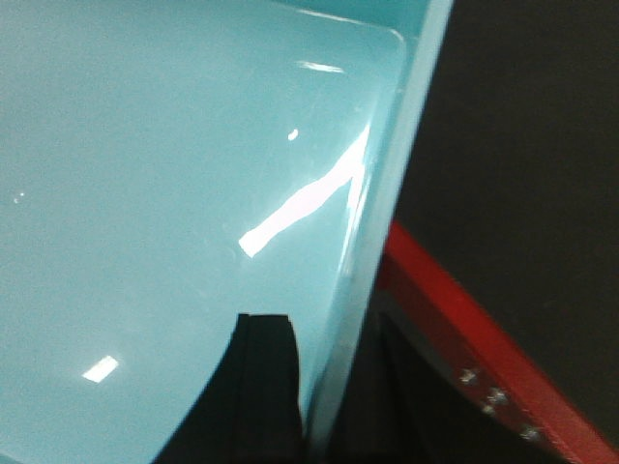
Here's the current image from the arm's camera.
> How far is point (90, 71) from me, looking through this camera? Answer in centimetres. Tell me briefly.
Depth: 20.2 cm.
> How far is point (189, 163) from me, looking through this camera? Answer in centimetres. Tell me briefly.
Depth: 19.4 cm.
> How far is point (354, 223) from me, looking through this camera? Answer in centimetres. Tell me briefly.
Depth: 17.4 cm.
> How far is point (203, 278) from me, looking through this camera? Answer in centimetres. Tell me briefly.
Depth: 18.2 cm.
